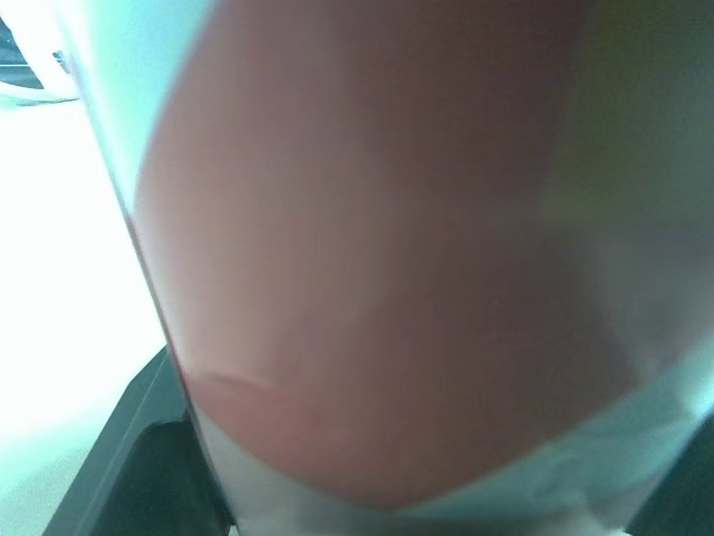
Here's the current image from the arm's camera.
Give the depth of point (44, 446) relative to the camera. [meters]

about 0.106 m

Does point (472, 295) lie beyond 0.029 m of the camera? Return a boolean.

true

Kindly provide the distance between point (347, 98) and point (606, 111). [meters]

about 0.024 m

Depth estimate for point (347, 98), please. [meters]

about 0.041 m

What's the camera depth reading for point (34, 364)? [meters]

about 0.130 m

